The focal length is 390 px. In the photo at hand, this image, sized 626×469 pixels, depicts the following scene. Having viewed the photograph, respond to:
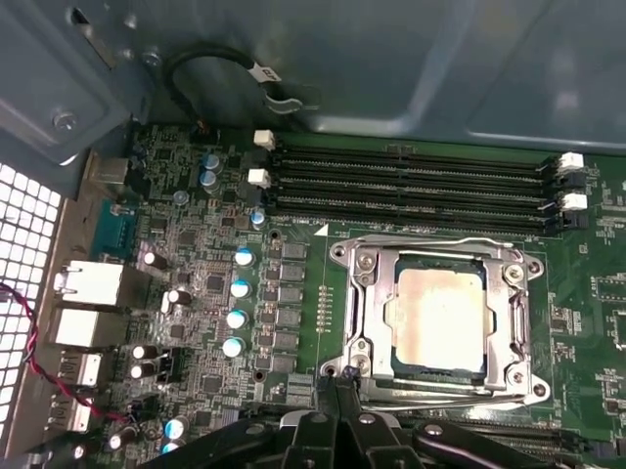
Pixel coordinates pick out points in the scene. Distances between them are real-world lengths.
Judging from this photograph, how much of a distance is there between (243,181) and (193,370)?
9.6cm

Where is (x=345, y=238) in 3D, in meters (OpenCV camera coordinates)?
(0.017, 0.000, 0.192)

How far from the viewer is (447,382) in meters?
0.172

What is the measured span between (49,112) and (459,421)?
200 millimetres

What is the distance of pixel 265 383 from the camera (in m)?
0.177

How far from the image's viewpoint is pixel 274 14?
13.7cm

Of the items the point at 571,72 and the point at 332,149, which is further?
the point at 332,149

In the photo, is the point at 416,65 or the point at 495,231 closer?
the point at 416,65

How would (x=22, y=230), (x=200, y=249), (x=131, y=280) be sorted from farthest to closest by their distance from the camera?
(x=200, y=249), (x=131, y=280), (x=22, y=230)

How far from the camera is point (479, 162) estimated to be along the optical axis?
199 millimetres

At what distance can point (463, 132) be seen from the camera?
19.6 centimetres

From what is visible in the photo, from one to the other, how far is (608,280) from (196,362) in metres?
0.202

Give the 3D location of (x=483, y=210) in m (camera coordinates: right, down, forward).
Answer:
(0.086, -0.015, 0.193)

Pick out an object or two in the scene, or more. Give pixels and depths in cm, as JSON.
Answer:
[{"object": "cpu", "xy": [437, 315], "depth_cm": 17.5}, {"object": "motherboard", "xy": [197, 294], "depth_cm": 18.7}, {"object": "silvery retention bracket", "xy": [380, 315], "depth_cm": 17.7}]

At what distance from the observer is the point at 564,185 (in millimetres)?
181

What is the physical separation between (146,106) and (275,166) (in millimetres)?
63

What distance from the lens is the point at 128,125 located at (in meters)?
0.203

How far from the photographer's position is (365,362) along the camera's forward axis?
0.173 m
